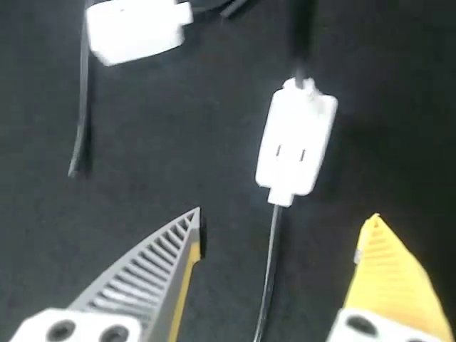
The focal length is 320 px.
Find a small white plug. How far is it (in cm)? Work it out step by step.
Pixel: (301, 114)
Edge pixels: (263, 134), (325, 149)
Size in pixels = sqrt((325 - 263)**2 + (149 - 134)**2) = 64 px
True size ~ 2.8 cm
Distance from the camera = focal length * true size / size in pixels = 320 * 2.8 / 64 = 14.0 cm
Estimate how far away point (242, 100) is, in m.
0.180
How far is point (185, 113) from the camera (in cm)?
18.7
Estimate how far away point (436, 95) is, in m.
0.159
